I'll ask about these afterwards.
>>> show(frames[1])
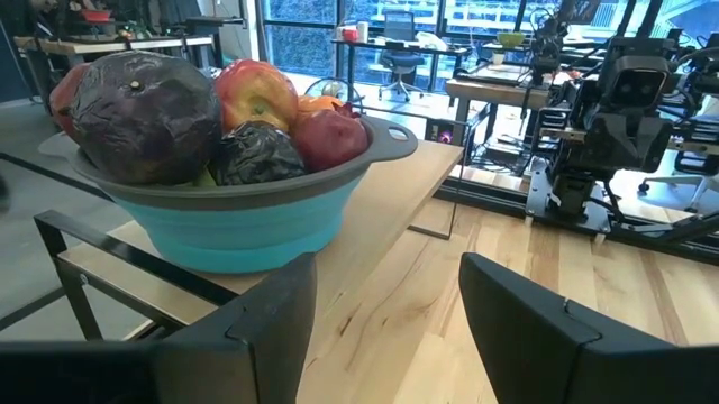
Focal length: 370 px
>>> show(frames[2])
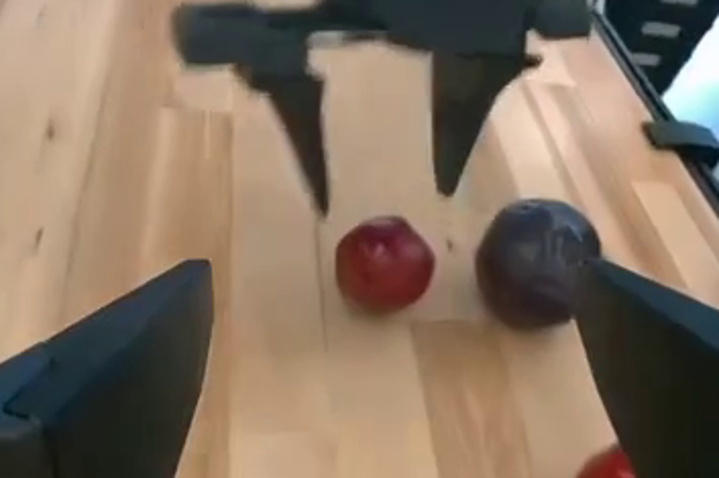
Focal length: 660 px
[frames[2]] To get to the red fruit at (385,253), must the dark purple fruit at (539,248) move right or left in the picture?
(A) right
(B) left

B

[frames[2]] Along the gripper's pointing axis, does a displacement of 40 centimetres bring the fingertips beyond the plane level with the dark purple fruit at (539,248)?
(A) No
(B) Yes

B

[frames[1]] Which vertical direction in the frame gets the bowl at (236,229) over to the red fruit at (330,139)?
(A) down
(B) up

B

